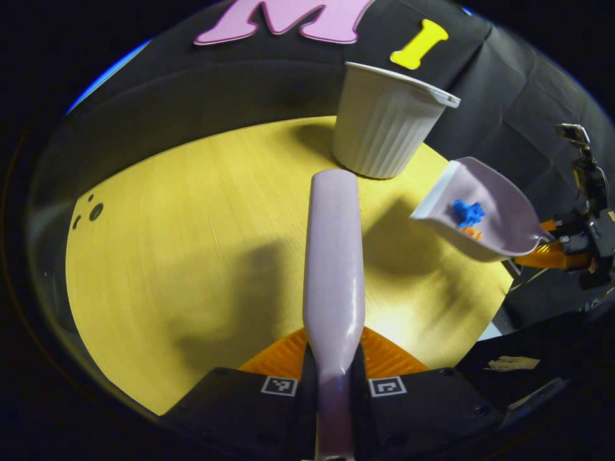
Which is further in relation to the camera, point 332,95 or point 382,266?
point 332,95

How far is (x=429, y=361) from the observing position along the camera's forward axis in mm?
216

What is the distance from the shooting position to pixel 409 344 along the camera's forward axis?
0.778 ft

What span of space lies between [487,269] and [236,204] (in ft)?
1.844

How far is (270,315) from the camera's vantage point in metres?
0.255

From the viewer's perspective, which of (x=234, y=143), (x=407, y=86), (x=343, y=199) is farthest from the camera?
(x=234, y=143)

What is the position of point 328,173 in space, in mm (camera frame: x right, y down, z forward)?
(15, -47, 142)

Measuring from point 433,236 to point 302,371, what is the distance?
0.395m

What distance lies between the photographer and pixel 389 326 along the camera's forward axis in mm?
256

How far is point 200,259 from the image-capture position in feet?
0.951

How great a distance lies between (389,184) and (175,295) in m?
0.501

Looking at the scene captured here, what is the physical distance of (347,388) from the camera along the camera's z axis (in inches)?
2.95

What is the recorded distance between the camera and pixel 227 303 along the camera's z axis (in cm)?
25.7

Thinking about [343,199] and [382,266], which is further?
[382,266]

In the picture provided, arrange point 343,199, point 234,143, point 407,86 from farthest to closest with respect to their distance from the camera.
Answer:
1. point 234,143
2. point 407,86
3. point 343,199

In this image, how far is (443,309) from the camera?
0.272m

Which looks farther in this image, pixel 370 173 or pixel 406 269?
pixel 370 173

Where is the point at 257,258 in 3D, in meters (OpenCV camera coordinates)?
(-0.076, 0.049, 0.304)

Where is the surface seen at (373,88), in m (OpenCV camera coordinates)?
(0.099, -0.274, 0.252)

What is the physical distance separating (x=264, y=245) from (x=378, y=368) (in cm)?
27.0

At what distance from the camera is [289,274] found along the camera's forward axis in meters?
0.294

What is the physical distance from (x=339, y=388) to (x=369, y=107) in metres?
0.415

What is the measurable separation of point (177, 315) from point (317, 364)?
0.251 m
